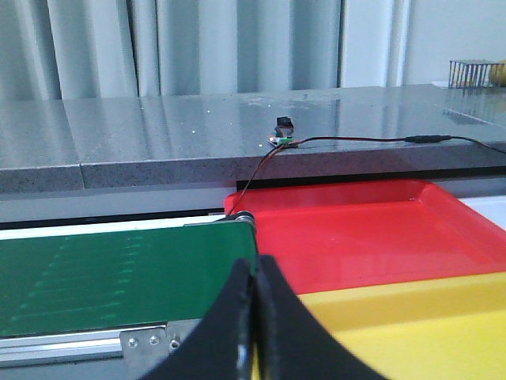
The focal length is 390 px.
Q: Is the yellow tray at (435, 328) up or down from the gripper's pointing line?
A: down
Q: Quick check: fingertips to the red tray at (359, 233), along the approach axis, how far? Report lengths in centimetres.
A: 37.8
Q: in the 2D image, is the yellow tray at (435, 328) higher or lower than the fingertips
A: Lower
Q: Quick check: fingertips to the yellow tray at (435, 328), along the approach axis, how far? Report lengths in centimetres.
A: 19.7
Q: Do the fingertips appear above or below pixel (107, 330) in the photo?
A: Above
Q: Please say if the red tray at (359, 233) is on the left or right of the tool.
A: right
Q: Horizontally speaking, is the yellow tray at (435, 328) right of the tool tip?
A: Yep
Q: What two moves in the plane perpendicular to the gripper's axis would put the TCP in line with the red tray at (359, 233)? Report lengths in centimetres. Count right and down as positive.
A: 14.3, 18.4
